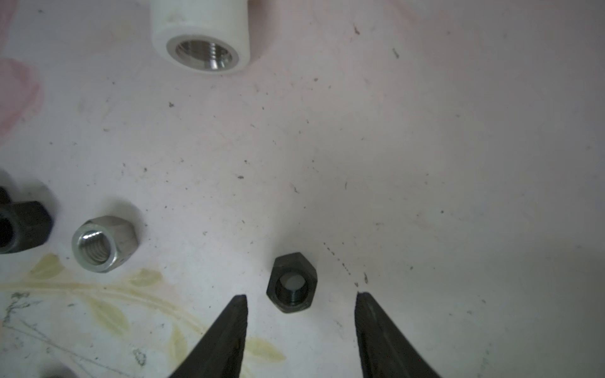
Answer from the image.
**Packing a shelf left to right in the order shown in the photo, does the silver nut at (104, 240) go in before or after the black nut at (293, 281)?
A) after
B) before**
B) before

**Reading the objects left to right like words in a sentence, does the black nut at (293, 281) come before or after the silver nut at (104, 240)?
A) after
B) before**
A) after

